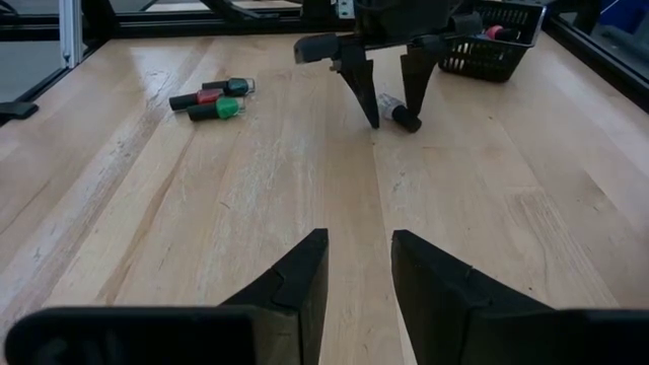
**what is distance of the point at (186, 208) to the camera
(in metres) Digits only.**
0.274

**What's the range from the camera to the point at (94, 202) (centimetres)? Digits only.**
28.2

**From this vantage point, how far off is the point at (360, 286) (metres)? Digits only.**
0.219

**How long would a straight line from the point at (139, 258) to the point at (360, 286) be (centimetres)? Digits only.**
16.2

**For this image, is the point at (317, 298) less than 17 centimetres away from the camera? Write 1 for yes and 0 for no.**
1

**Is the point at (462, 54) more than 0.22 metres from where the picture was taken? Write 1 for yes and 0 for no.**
1

